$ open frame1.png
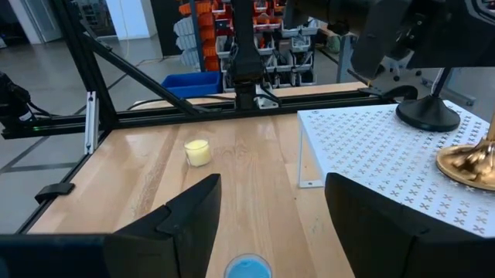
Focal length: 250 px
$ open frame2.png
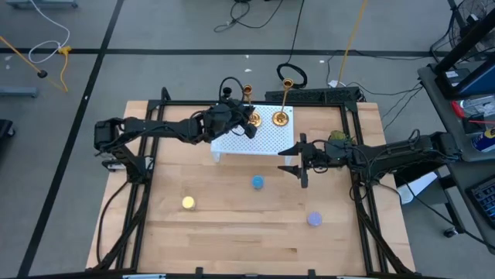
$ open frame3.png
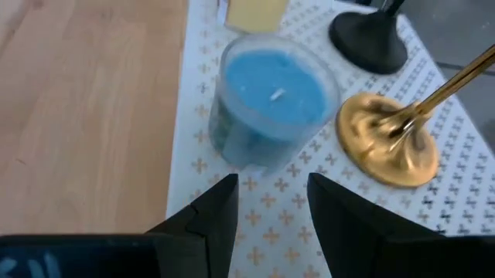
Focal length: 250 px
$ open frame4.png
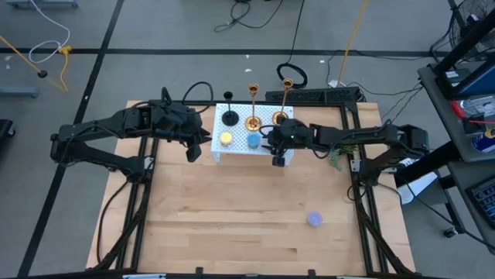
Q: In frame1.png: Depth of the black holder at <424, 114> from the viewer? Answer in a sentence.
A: I'd estimate 293 mm.
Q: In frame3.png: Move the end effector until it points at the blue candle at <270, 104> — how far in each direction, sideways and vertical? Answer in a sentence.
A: Slide 2 mm left and 34 mm up.
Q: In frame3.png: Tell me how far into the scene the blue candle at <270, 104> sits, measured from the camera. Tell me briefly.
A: Estimated at 98 mm.
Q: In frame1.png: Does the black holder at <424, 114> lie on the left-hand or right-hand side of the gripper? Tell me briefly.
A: Hmm, right.
